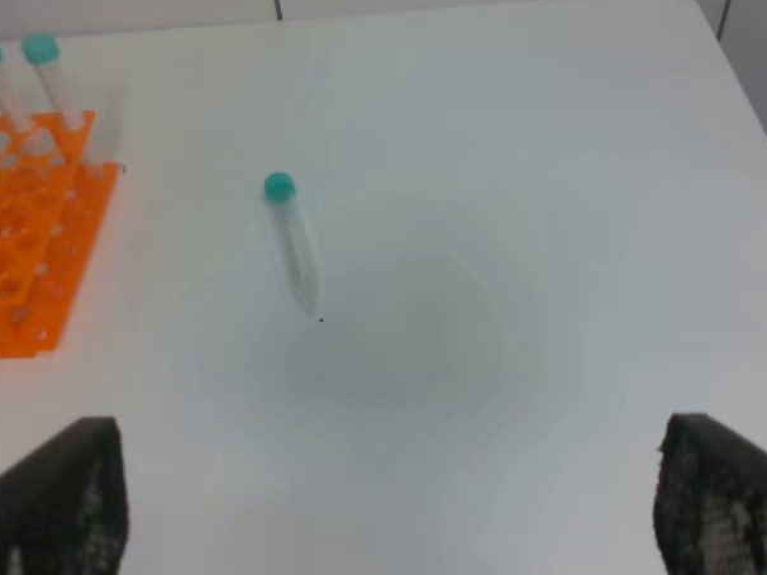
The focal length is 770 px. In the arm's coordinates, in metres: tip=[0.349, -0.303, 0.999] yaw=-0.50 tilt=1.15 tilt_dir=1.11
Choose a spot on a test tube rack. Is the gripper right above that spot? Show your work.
Test tube rack: at (32, 210)
Spot straight below the gripper: below the picture
Gap right in the picture ≈ -0.209 m
Gap up in the picture ≈ 0.286 m
Picture right, in the arm's axes = (cos(yaw), sin(yaw)) = (cos(-0.50), sin(-0.50)) = (0.878, -0.479)
Picture up, in the arm's axes = (-sin(yaw), cos(yaw)) = (0.479, 0.878)
Move = gap right × picture right + gap up × picture up = -0.209 × (0.878, -0.479) + 0.286 × (0.479, 0.878) = (-0.047, 0.351) m
Target = tip + move = (0.349, -0.303) + (-0.047, 0.351) = (0.302, 0.048) m
Length of the move = √((-0.047)² + 0.351²) = 0.354 m
Lined up (within 0.02 m)? 0.354 ≥ 0.02, so no
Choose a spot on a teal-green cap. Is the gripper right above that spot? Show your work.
Teal-green cap: at (41, 50)
Spot straight below the gripper: below the picture
Gap right in the picture ≈ -0.204 m
Gap up in the picture ≈ 0.369 m
Picture right, in the arm's axes = (cos(yaw), sin(yaw)) = (cos(-0.50), sin(-0.50)) = (0.878, -0.479)
Picture up, in the arm's axes = (-sin(yaw), cos(yaw)) = (0.479, 0.878)
Move = gap right × picture right + gap up × picture up = -0.204 × (0.878, -0.479) + 0.369 × (0.479, 0.878) = (-0.002, 0.422) m
Target = tip + move = (0.349, -0.303) + (-0.002, 0.422) = (0.347, 0.119) m
Length of the move = √((-0.002)² + 0.422²) = 0.422 m
Lined up (within 0.02 m)? 0.422 ≥ 0.02, so no
